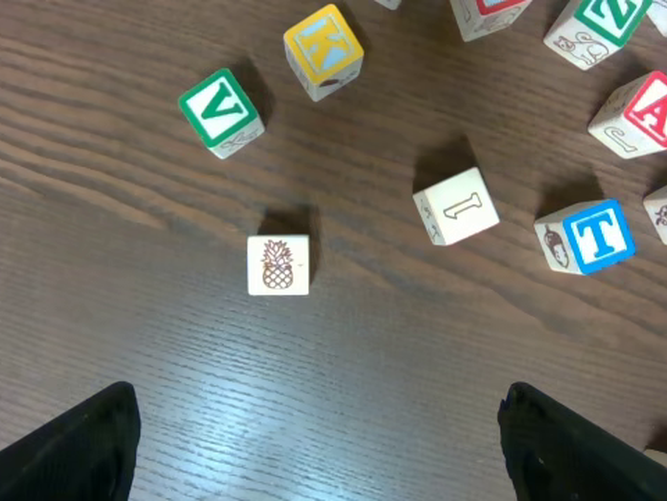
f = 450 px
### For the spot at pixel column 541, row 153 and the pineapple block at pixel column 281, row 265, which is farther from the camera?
The spot at pixel column 541, row 153.

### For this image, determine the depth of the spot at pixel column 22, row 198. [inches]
Roughly 9.7 inches.

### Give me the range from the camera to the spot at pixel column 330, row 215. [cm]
Roughly 25.3 centimetres.

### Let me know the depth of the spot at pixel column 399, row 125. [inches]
Roughly 9.9 inches.

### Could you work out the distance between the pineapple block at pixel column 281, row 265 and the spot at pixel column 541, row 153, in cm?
Roughly 15.8 centimetres.

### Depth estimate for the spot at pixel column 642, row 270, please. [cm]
Roughly 26.0 centimetres.

